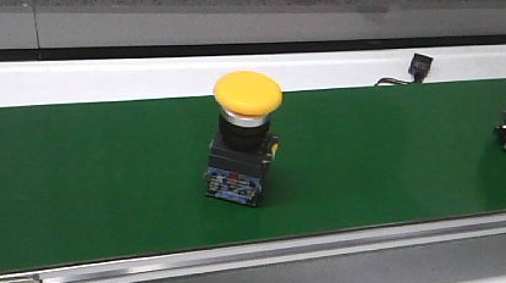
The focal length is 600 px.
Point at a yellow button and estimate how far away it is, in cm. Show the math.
Position in the image: (249, 94)
Opposite edges: (214, 93), (281, 93)
Size in the image = 281 - 214 = 67 px
Physical size ≈ 3.6 cm
Depth = focal length * physical size / size in the image = 600 * 3.6 / 67 = 32.2 cm
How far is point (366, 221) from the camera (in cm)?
37.2
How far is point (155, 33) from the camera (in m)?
0.60
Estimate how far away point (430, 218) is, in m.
0.38
